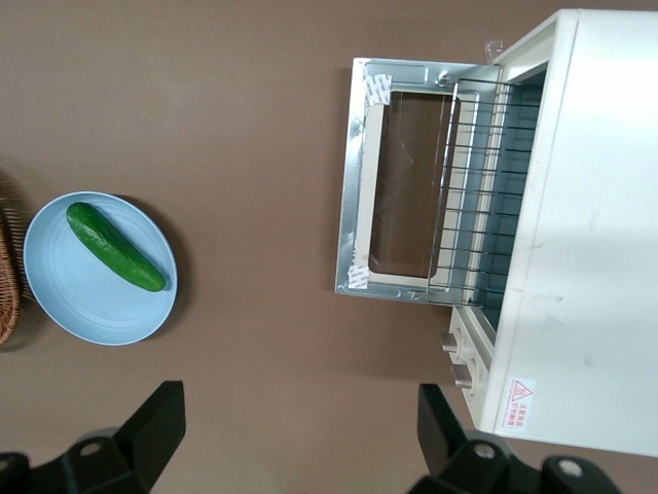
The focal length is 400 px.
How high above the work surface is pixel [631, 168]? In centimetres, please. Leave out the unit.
21.4
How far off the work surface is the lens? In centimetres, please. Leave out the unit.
52.8
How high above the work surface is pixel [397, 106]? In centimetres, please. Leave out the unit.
0.0
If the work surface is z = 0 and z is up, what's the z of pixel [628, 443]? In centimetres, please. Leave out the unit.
21.2
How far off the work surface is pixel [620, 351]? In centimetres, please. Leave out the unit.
21.3
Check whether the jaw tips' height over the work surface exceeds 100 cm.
No.
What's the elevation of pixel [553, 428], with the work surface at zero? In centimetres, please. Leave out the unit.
21.1
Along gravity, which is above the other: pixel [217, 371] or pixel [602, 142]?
pixel [602, 142]
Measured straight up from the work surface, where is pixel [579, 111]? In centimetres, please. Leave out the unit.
21.2
